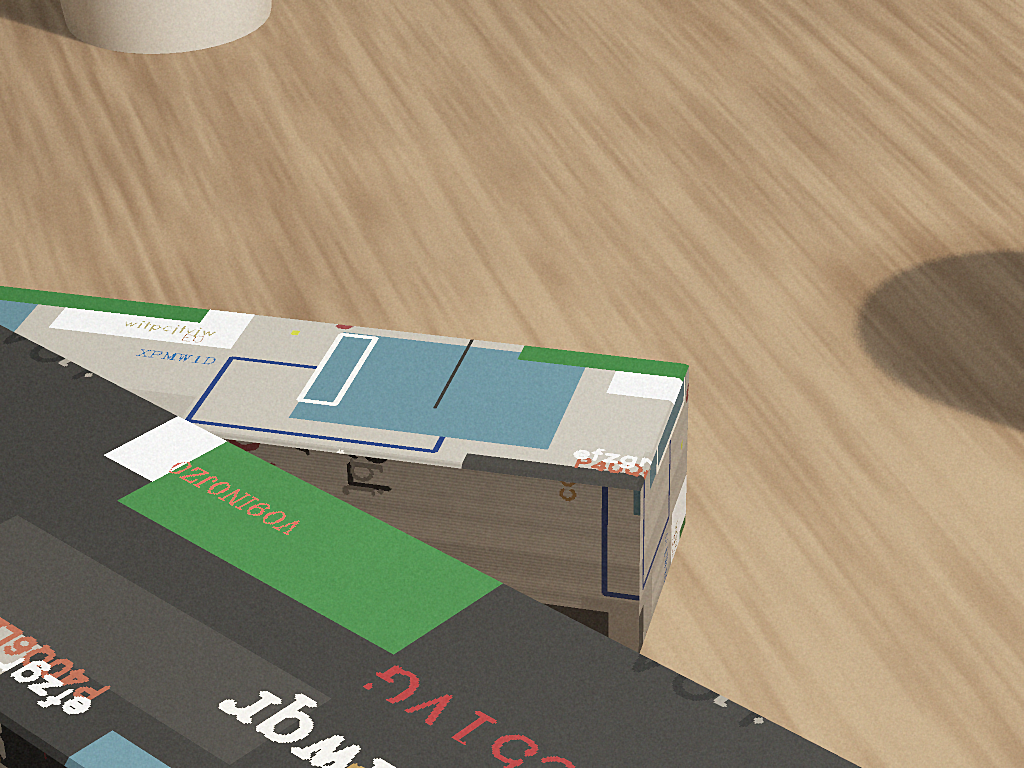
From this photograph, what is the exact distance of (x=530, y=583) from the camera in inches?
17.64

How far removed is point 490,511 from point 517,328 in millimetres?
122

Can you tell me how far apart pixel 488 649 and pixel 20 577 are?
0.211 ft

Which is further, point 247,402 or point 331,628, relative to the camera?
point 247,402

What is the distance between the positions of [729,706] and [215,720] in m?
0.062

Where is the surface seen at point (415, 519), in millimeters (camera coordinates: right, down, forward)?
(-18, 25, 447)

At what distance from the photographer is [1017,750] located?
426 mm

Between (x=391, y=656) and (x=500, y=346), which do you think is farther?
(x=500, y=346)

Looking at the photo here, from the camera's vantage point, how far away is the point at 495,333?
556mm

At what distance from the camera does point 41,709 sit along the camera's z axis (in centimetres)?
29.9

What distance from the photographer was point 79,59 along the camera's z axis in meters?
0.697

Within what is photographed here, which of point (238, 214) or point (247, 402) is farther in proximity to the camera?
point (238, 214)

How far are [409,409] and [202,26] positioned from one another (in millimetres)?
274

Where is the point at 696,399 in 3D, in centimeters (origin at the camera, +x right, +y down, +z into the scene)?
(4.0, 0.3, 53.0)

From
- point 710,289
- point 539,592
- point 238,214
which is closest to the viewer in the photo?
point 539,592

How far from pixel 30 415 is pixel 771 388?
21.6 centimetres

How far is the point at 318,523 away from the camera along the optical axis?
13.13 inches

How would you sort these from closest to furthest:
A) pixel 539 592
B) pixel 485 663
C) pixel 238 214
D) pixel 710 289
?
pixel 485 663
pixel 539 592
pixel 710 289
pixel 238 214

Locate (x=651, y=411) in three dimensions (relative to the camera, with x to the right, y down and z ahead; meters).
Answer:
(0.026, 0.005, 0.453)

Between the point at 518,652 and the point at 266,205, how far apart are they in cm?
32.3

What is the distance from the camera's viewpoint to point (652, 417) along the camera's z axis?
1.481 ft

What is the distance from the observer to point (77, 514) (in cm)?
33.6

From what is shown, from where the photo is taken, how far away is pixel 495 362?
470 mm
